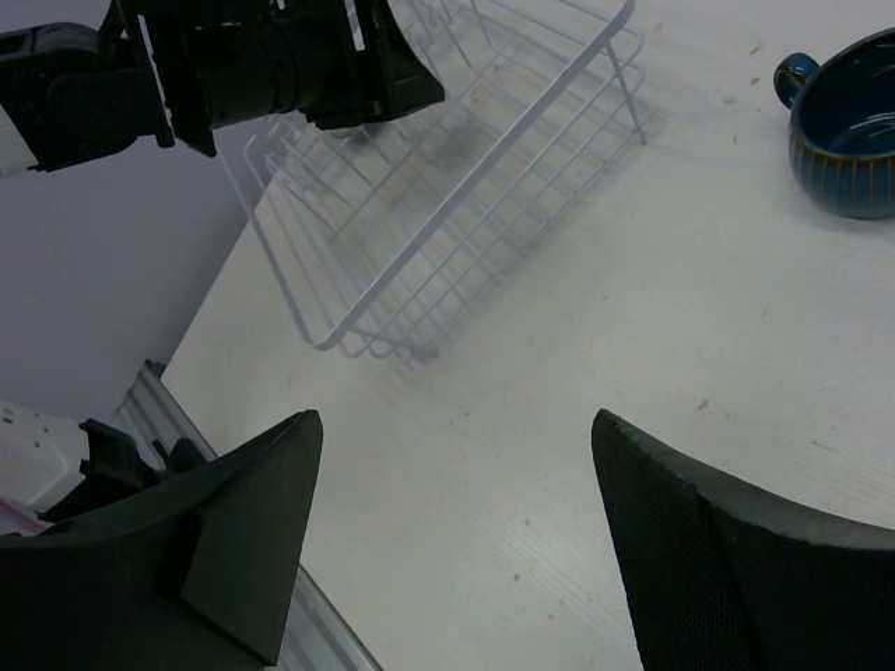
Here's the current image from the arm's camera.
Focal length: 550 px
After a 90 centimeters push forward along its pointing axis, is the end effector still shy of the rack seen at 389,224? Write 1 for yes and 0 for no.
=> 0
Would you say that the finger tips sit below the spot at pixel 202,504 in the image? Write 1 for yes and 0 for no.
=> 0
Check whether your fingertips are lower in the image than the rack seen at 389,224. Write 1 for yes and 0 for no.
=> 1
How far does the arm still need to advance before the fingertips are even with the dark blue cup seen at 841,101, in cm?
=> 21.8 centimeters
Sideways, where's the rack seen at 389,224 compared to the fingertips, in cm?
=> Left 6.9 centimeters
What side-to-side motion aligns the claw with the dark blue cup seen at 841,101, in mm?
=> Right 216 millimeters
